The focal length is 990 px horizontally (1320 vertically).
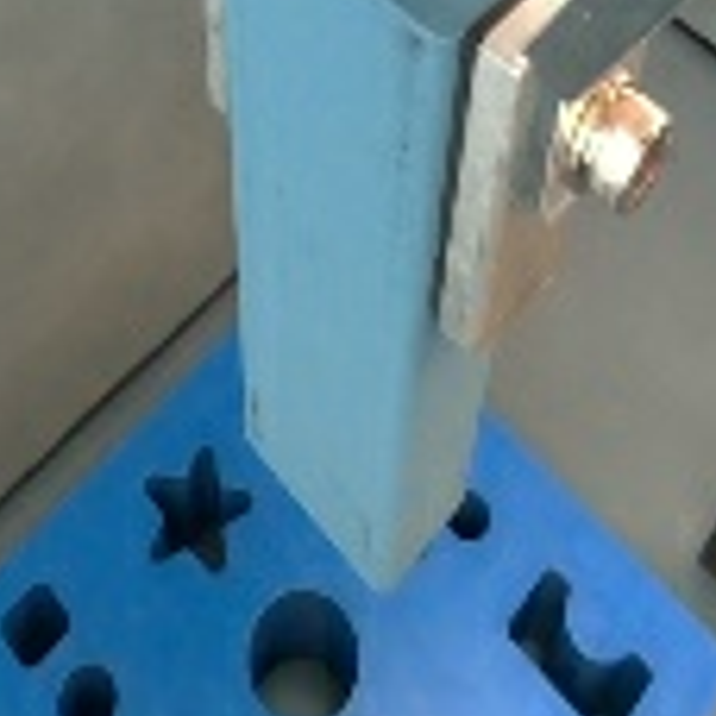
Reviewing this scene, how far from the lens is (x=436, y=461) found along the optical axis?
0.574 ft

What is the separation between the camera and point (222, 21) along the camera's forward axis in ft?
0.483

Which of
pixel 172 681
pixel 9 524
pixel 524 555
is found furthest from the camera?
pixel 9 524

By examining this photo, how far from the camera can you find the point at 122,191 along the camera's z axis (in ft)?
1.566

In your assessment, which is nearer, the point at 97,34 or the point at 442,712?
the point at 442,712

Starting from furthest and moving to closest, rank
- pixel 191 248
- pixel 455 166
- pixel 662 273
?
pixel 662 273
pixel 191 248
pixel 455 166

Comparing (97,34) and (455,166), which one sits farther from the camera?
(97,34)

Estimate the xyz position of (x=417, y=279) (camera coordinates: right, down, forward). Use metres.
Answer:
(0.008, -0.008, 0.138)

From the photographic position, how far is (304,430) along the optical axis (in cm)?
18.4

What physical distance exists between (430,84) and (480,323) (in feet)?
0.102

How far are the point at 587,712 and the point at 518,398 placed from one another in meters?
0.130

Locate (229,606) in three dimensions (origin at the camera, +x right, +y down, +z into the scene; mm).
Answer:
(-51, 73, 384)

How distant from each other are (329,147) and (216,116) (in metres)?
0.385

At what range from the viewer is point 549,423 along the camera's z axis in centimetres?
49.3

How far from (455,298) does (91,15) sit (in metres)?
0.370

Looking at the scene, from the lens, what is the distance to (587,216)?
55.9 centimetres

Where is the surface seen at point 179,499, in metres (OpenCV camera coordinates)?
(-0.076, 0.045, 0.415)

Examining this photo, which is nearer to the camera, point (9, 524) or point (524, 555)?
point (524, 555)

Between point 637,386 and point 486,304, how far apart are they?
39.1cm

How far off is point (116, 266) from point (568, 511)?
0.231 m

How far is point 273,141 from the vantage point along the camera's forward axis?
0.483 ft

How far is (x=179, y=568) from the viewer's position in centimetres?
39.1

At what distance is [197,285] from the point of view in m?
0.509
